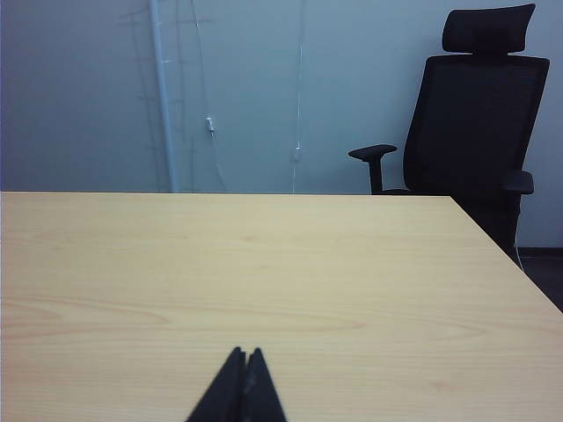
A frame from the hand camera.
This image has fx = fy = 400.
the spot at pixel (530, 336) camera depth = 37 cm
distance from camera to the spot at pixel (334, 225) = 61 cm
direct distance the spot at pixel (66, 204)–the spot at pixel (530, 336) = 70 cm
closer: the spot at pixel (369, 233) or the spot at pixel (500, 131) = the spot at pixel (369, 233)
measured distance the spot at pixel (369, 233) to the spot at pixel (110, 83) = 162 cm
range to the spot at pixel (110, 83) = 178 cm
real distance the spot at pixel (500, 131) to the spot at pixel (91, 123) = 171 cm
